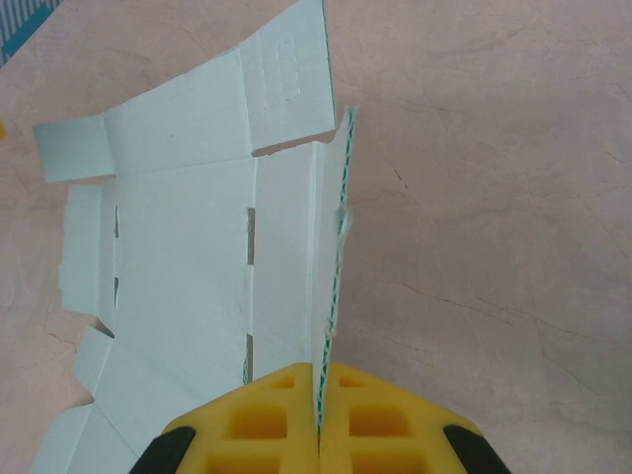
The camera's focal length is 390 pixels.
- camera range gap the surface at (138, 68) over the surface at (364, 369): 17 centimeters
- depth to the surface at (126, 51): 41 centimeters
- farther target (the surface at (447, 57), the surface at (117, 26)): the surface at (117, 26)
- distance camera to the surface at (142, 121): 20 centimeters
- true distance the surface at (142, 121) to the surface at (447, 57): 22 centimeters
- estimated depth of the surface at (374, 332): 22 centimeters
- distance between the surface at (138, 68) and the surface at (117, 26): 9 centimeters
